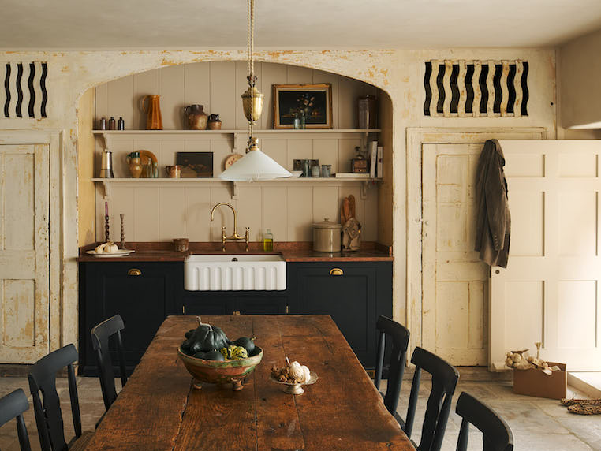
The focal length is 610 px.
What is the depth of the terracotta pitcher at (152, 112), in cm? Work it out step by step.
Opposite edges: (150, 94), (154, 130)
Physical span ≈ 34.0 cm
Apparent span = √((154 - 150)² + (130 - 94)²) = 36 px
Distance from the camera = focal length · physical span / apparent span = 610 · 34.0 / 36 = 576.1 cm
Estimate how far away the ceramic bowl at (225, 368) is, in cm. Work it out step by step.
Opposite edges: (177, 355), (262, 358)
Physical span ≈ 31.6 cm
Apparent span = √((262 - 177)² + (358 - 355)²) = 85 px
Distance from the camera = focal length · physical span / apparent span = 610 · 31.6 / 85 = 226.8 cm
